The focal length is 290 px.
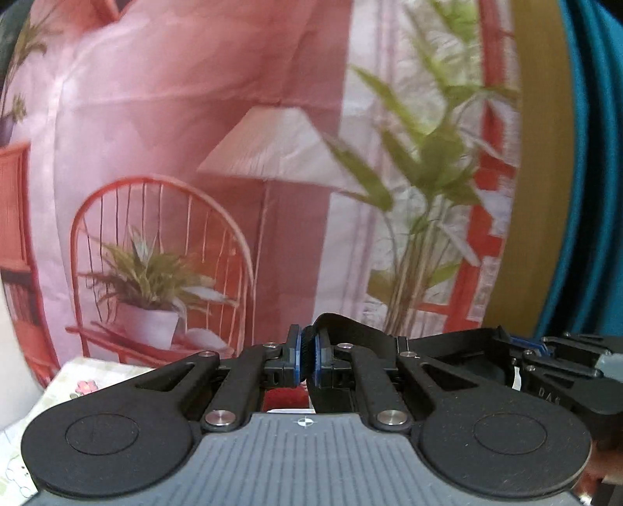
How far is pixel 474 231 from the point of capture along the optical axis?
1.667ft

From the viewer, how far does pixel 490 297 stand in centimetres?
56.2

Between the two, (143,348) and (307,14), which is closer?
(307,14)

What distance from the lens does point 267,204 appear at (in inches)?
18.61

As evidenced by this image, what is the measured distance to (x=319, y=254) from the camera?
0.505 m

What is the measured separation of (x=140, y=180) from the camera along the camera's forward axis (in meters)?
0.442

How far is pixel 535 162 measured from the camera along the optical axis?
50.1 centimetres

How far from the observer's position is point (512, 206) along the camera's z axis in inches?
20.03

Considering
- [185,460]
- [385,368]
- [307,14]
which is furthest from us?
[307,14]

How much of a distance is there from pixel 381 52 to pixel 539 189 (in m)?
0.486

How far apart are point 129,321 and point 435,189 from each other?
0.655 meters

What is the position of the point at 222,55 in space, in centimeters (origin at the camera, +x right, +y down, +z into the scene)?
(-14.3, -35.1, 38.9)

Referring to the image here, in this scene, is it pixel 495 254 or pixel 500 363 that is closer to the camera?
pixel 500 363

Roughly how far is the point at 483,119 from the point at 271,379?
0.591 metres

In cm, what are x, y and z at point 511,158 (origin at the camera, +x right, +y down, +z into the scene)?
(42.4, -21.3, 46.4)

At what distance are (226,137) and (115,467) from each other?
476 millimetres

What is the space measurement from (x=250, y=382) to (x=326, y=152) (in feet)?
1.426

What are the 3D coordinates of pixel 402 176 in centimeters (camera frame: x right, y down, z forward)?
(16.6, -14.8, 47.2)

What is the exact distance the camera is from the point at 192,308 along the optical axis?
0.518m

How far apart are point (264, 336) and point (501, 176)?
22.80 inches

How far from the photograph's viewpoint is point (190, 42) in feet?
1.228

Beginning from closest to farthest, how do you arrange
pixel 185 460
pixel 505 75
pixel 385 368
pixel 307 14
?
pixel 185 460 → pixel 385 368 → pixel 307 14 → pixel 505 75
